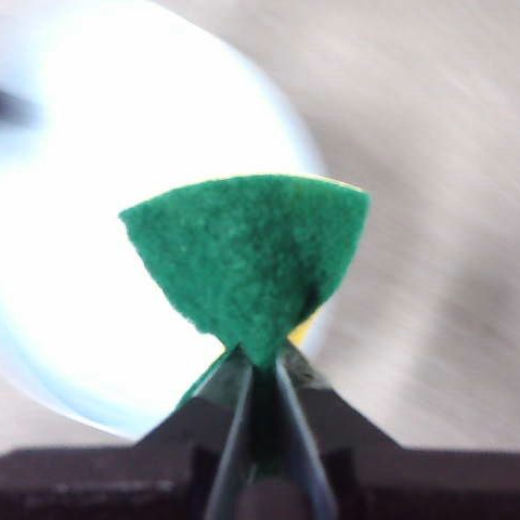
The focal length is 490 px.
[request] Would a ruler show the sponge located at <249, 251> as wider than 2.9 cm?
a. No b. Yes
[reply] b
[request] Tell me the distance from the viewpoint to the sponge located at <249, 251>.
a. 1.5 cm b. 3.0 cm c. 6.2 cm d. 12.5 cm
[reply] d
